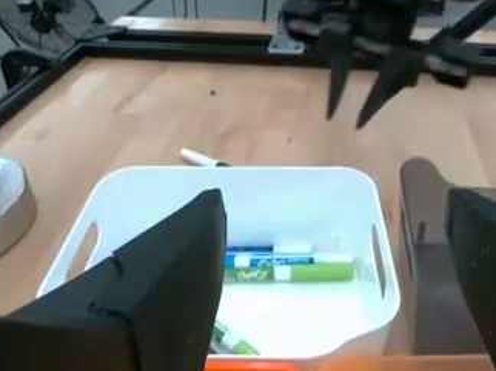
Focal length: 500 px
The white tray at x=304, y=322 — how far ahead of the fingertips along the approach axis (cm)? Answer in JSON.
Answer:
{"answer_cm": 18}
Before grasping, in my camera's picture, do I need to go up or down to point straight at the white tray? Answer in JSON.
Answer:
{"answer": "down"}
